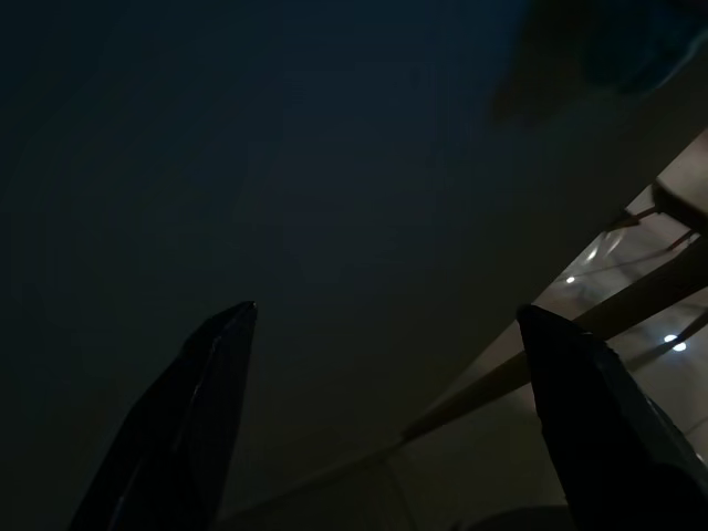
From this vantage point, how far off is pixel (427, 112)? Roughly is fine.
Approximately 0.21 meters
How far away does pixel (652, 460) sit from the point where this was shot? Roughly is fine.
Approximately 0.06 meters
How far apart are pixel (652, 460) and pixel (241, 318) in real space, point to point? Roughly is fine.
Approximately 0.08 meters
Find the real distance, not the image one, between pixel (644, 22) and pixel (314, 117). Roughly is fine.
Approximately 0.15 meters
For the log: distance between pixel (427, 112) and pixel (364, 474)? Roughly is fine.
Approximately 0.76 meters
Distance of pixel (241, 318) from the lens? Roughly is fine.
Approximately 0.10 meters
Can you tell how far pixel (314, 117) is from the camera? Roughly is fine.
Approximately 0.18 meters
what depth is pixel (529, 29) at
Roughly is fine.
Approximately 0.20 meters
